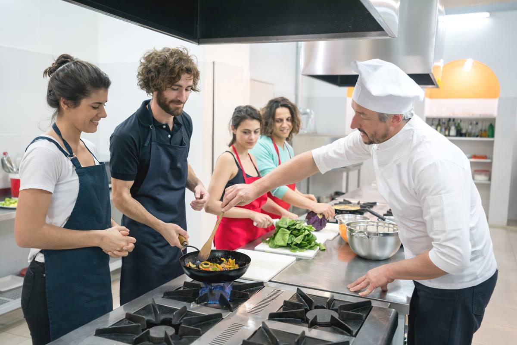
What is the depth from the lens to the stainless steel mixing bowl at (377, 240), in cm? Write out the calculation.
Edge pixels: (347, 241), (400, 241)
Physical size across the line of sight ≈ 24.7 cm
Size in pixels = 400 - 347 = 53 px
Focal length ≈ 420 px
Depth = focal length · physical size / size in pixels = 420 · 24.7 / 53 = 195.7 cm
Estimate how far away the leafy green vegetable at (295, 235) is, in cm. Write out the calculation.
Edge pixels: (266, 240), (325, 248)
Physical size across the line of sight ≈ 30.3 cm
Size in pixels = √((325 - 266)² + (248 - 240)²) = 60 px
Depth = focal length · physical size / size in pixels = 420 · 30.3 / 60 = 212.1 cm
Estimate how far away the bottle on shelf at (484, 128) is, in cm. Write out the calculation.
Edge pixels: (483, 120), (483, 137)
Physical size across the line of sight ≈ 28.2 cm
Size in pixels = 137 - 120 = 17 px
Depth = focal length · physical size / size in pixels = 420 · 28.2 / 17 = 696.7 cm
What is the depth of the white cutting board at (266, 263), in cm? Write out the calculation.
Edge pixels: (237, 251), (295, 260)
Physical size across the line of sight ≈ 26.4 cm
Size in pixels = √((295 - 237)² + (260 - 251)²) = 59 px
Depth = focal length · physical size / size in pixels = 420 · 26.4 / 59 = 187.9 cm
